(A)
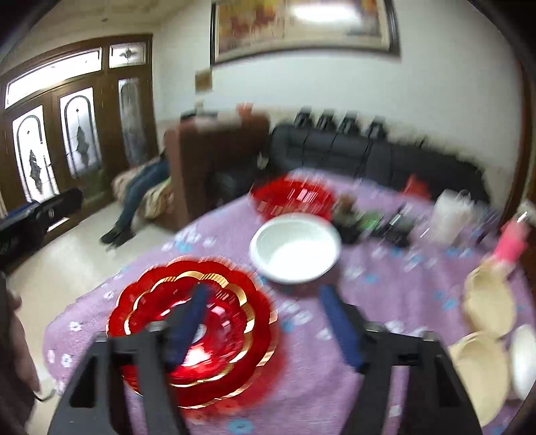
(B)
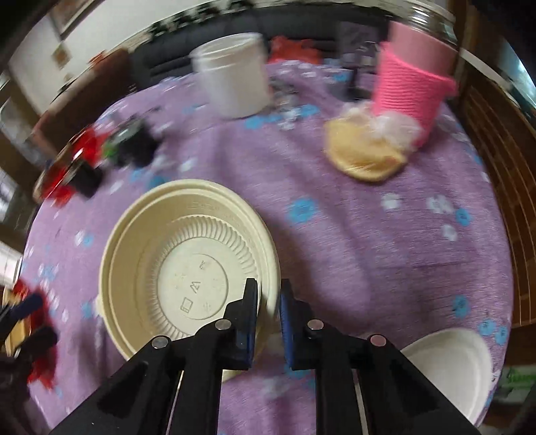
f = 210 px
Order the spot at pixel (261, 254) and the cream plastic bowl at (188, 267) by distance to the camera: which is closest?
The spot at pixel (261, 254)

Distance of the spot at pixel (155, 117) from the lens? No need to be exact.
~1 foot

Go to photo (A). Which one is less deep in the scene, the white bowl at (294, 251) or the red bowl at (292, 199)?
The white bowl

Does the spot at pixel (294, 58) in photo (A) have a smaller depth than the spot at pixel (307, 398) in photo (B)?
No

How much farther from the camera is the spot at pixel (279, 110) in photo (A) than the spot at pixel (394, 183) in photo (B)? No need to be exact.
5 feet

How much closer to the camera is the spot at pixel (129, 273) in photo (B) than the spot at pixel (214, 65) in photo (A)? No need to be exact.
5 feet

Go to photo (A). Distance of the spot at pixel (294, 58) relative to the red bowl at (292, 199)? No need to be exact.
~5 feet

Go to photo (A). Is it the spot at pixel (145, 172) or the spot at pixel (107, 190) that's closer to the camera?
The spot at pixel (145, 172)

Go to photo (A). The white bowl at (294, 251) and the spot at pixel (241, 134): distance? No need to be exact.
~5 feet

